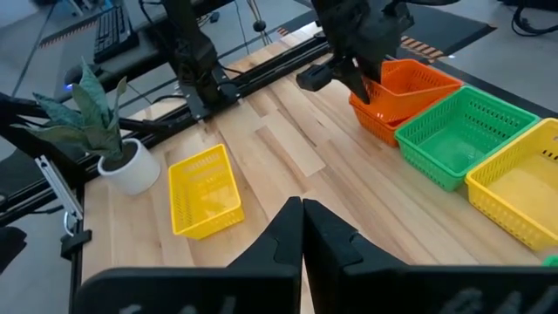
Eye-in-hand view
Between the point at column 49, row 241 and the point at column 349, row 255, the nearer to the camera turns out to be the point at column 349, row 255.
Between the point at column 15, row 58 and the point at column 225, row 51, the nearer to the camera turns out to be the point at column 225, row 51.
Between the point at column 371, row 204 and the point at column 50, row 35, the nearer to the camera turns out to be the point at column 371, row 204.
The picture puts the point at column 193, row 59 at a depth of 58.1 cm.
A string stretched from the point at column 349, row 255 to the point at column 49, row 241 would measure 71.5 cm.
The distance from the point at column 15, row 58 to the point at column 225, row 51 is 398.3 cm.
